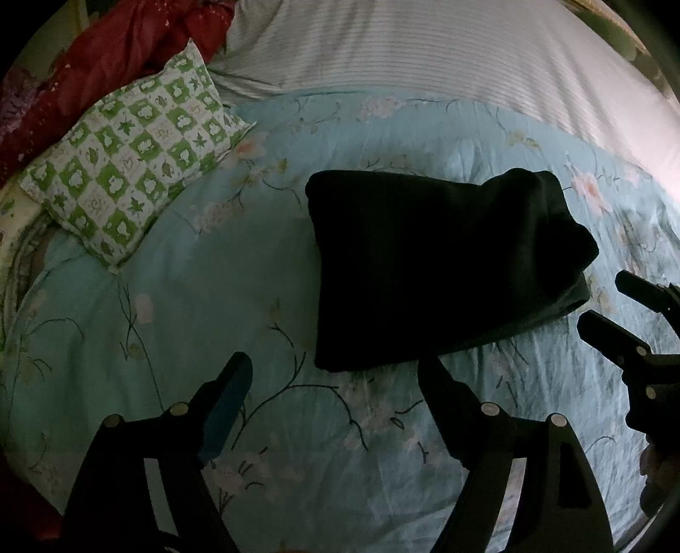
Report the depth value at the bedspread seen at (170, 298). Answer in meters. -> 0.232 m.
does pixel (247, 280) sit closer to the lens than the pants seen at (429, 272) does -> No.
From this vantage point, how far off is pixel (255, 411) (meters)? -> 0.174 m.
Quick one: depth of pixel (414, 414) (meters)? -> 0.164 m.
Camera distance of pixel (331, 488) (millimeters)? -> 138 mm.
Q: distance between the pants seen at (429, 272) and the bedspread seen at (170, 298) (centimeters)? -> 24.4 cm.
